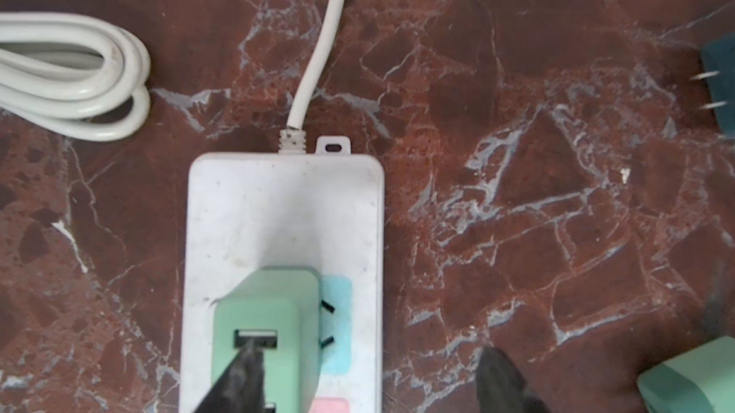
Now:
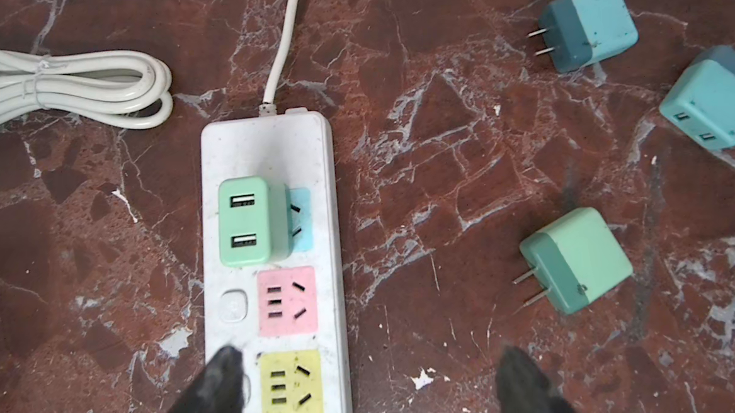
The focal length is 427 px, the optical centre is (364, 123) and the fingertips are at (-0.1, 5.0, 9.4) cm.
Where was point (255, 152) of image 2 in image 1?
[272, 211]
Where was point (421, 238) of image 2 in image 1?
[496, 348]
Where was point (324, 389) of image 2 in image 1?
out of view
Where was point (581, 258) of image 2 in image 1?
out of view
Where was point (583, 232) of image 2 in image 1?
out of view
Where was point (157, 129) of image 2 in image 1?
[123, 141]
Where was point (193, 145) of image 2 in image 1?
[175, 172]
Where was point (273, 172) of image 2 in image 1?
[298, 246]
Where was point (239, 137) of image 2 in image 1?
[249, 184]
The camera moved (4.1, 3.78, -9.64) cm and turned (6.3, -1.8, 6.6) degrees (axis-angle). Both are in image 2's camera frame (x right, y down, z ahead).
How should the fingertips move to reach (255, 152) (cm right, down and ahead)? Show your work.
Same point in image 1: (272, 211)
Lens distortion: small
Corrected for the turn = (272, 211) rotated by (-6.3, 1.8, -6.6) degrees = (297, 270)
Shift in y = 270 - 152 = 118 px
Pixels from centre = 270 - 123 = 147 px
Depth = (focal length * move down - pixels from centre * move ahead) / shift = (427 * 3.78 - 147 * (-9.64)) / 118 = (1614.06 - (-1417.08)) / 118 = 3031.14 / 118 = 25.7 cm
Right of the camera = (x - centre x) * depth / focal length = (255 - 364) * 25.7 / 427 = -6.6 cm
Down from the camera = (y - centre y) * depth / focal length = (152 - 123) * 25.7 / 427 = 1.7 cm
From the fingertips = (right, down, depth) - fingertips = (-6.6, 1.7, 25.7) - (-0.1, 5.0, 9.4) = (-6.5, -3.3, 16.3) cm
Between the fingers? no
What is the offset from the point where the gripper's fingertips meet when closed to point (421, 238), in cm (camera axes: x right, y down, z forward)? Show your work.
Same point in image 1: (496, 348)
Lens distortion: small
Corrected for the turn = (496, 348) rotated by (-6.3, 1.8, -6.6) degrees = (550, 396)
Shift in y = 396 - 238 = 158 px
Pixels from centre = 396 - 123 = 273 px
Depth = (focal length * move down - pixels from centre * move ahead) / shift = (427 * 3.78 - 273 * (-9.64)) / 158 = (1614.06 - (-2631.72)) / 158 = 4245.78 / 158 = 26.9 cm
Right of the camera ~ 3.5 cm
Down from the camera ~ 6.8 cm
From the fingertips = (right, down, depth) - fingertips = (3.5, 6.8, 26.9) - (-0.1, 5.0, 9.4) = (3.6, 1.8, 17.5) cm
Between the fingers? no
